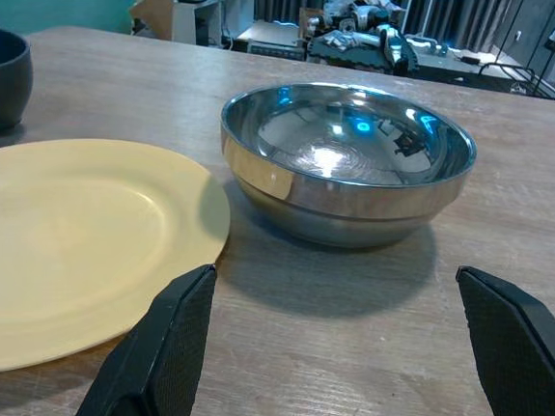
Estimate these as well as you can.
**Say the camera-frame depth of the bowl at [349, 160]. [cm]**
The bowl at [349, 160] sits about 30.1 cm away.

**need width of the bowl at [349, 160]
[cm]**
Somewhere near 14.1 cm.

